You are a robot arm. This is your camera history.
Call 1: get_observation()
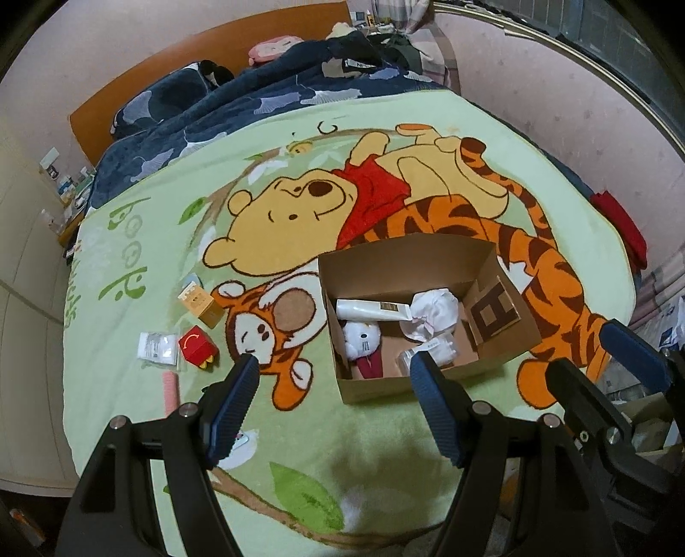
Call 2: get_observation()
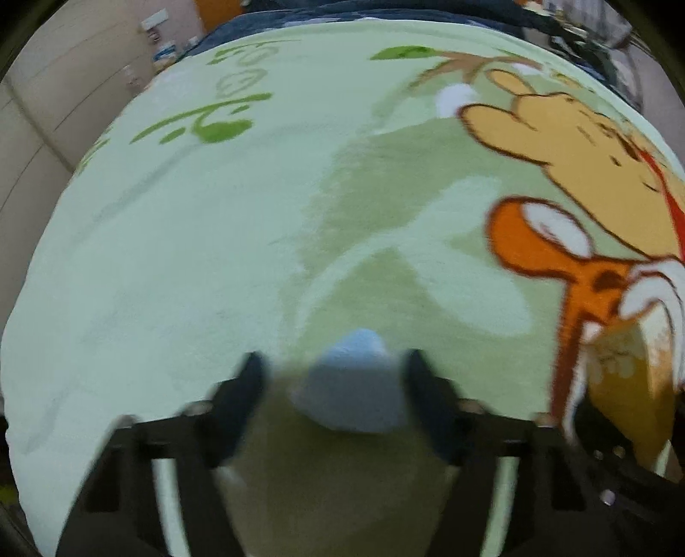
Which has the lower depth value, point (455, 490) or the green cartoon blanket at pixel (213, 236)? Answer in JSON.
{"answer": "point (455, 490)"}
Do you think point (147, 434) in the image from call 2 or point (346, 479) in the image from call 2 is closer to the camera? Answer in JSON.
{"answer": "point (147, 434) in the image from call 2"}
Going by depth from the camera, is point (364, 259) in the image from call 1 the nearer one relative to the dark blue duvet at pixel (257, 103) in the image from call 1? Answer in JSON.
{"answer": true}
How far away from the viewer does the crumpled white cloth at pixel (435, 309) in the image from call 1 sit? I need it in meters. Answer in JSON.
{"answer_m": 0.359}
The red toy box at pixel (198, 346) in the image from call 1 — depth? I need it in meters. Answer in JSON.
{"answer_m": 0.384}
